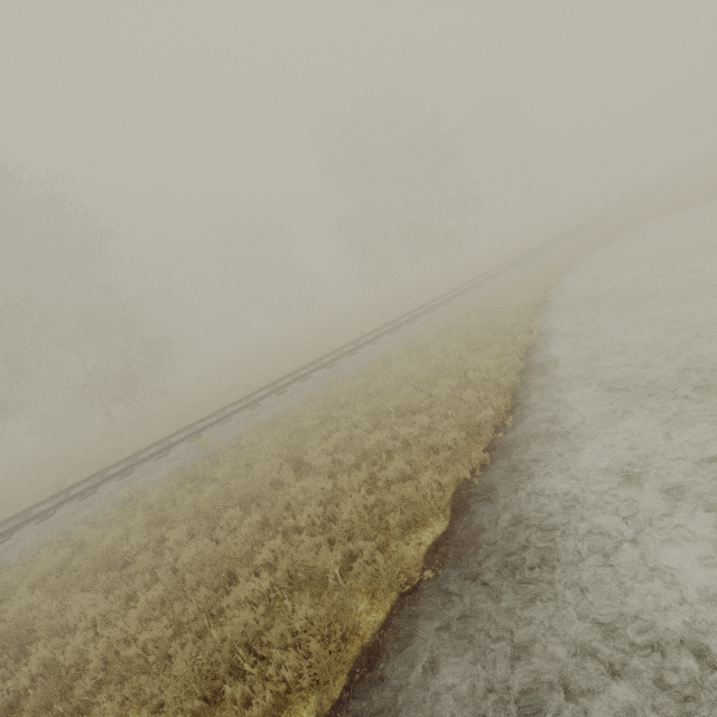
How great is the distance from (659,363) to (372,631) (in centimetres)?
819

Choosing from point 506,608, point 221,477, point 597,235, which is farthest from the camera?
point 597,235

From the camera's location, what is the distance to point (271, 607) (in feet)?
18.0

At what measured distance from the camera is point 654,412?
21.9 ft

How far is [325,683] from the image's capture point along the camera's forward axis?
424 cm

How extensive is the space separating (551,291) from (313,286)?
34.1 m

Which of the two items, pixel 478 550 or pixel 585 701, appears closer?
pixel 585 701

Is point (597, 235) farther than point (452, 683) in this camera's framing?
Yes

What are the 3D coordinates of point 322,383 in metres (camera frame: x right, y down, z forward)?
(-1.47, 1.02, 14.50)

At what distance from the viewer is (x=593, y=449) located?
630cm

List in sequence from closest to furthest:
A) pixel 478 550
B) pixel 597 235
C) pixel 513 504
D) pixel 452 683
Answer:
pixel 452 683, pixel 478 550, pixel 513 504, pixel 597 235

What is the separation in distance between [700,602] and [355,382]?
32.0 ft

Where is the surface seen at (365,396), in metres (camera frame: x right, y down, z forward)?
(0.23, 1.19, 11.36)

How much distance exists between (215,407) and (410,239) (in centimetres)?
2482

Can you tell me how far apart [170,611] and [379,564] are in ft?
12.8

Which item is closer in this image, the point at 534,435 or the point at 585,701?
the point at 585,701

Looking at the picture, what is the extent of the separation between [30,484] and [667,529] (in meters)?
25.6

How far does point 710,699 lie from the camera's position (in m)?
3.12

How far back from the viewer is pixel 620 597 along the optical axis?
407cm

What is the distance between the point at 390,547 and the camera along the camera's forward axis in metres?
5.80

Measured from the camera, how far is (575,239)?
2255 centimetres
